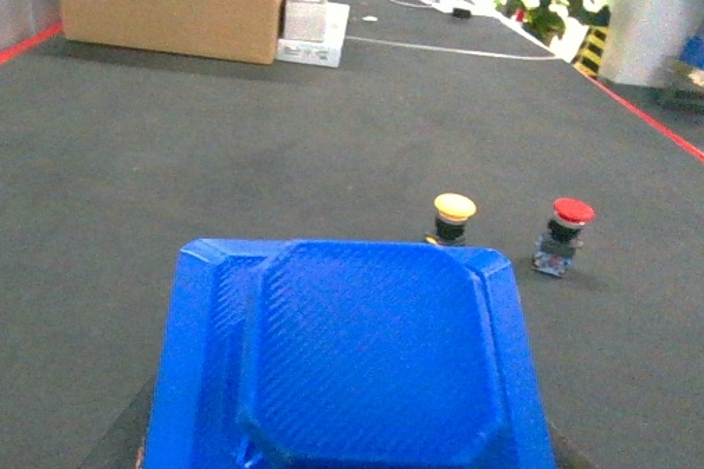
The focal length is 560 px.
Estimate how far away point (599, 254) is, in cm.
65.9
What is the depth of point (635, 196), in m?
0.82
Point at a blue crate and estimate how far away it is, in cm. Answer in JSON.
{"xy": [347, 415], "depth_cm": 6.2}
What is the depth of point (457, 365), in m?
0.07
